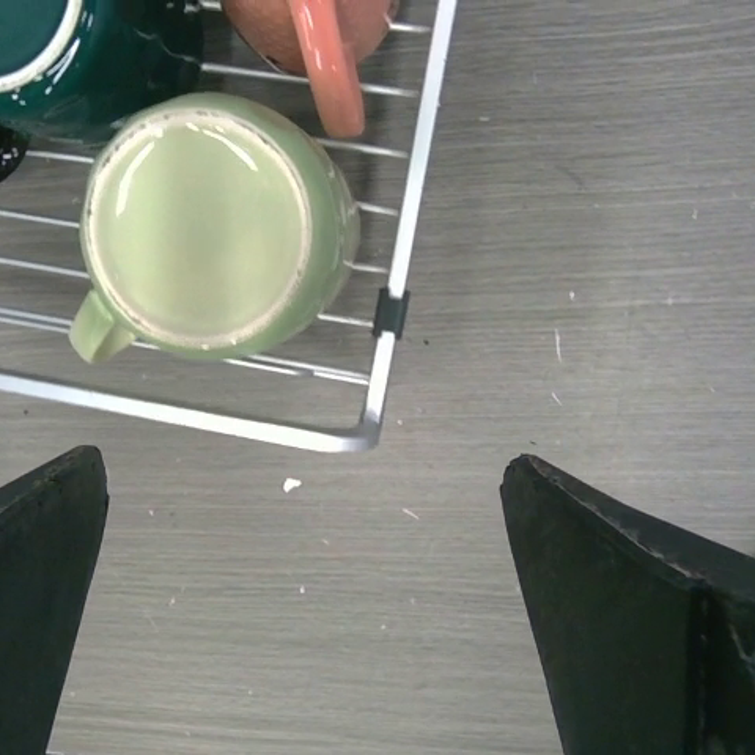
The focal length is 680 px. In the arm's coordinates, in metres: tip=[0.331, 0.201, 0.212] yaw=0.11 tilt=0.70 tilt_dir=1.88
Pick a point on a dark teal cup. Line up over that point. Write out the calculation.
Dark teal cup: at (52, 66)
Where the gripper would land: (371, 346)
Error right in the image ≈ -0.088 m
Error up in the image ≈ 0.102 m
Image right, in the arm's axes = (cos(yaw), sin(yaw)) = (cos(0.11), sin(0.11)) = (0.994, 0.110)
Image up, in the arm's axes = (-sin(yaw), cos(yaw)) = (-0.110, 0.994)
Move = error right × image right + error up × image up = -0.088 × (0.994, 0.110) + 0.102 × (-0.110, 0.994) = (-0.099, 0.092) m
Target = tip + move = (0.331, 0.201) + (-0.099, 0.092) = (0.232, 0.293) m
Length of the move = √((-0.099)² + 0.092²) = 0.135 m
Lined up before the move (within 0.02 m)? 0.135 ≥ 0.02, so no
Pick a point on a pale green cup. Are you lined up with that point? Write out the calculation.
Pale green cup: at (219, 232)
Where the gripper would land: (371, 346)
Error right in the image ≈ -0.036 m
Error up in the image ≈ 0.052 m
Image right, in the arm's axes = (cos(yaw), sin(yaw)) = (cos(0.11), sin(0.11)) = (0.994, 0.110)
Image up, in the arm's axes = (-sin(yaw), cos(yaw)) = (-0.110, 0.994)
Move = error right × image right + error up × image up = -0.036 × (0.994, 0.110) + 0.052 × (-0.110, 0.994) = (-0.042, 0.048) m
Target = tip + move = (0.331, 0.201) + (-0.042, 0.048) = (0.289, 0.249) m
Length of the move = √((-0.042)² + 0.048²) = 0.064 m
Lined up (within 0.02 m)? 0.064 ≥ 0.02, so no
